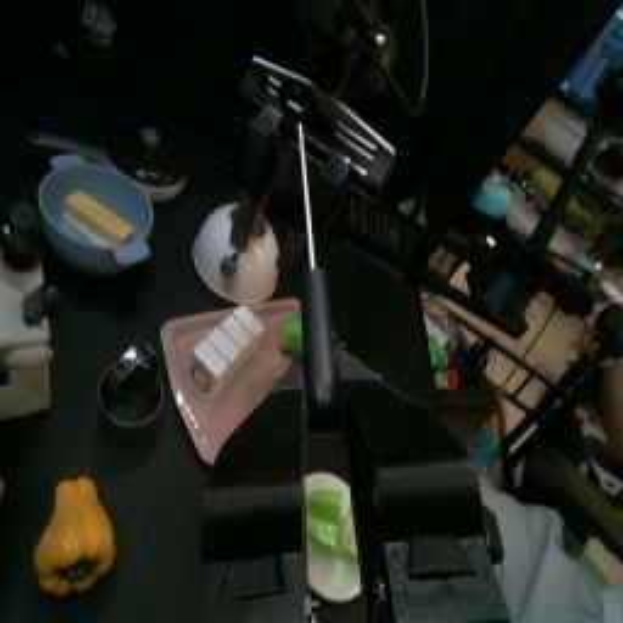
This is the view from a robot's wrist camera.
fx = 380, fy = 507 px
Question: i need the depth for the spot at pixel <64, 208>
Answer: 43.0cm from the camera.

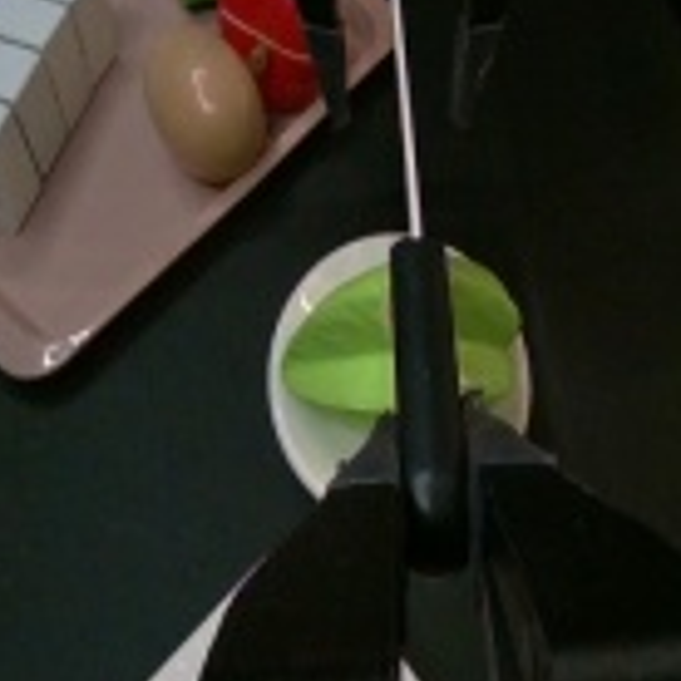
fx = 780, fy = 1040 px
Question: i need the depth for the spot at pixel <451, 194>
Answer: 33.3cm from the camera.

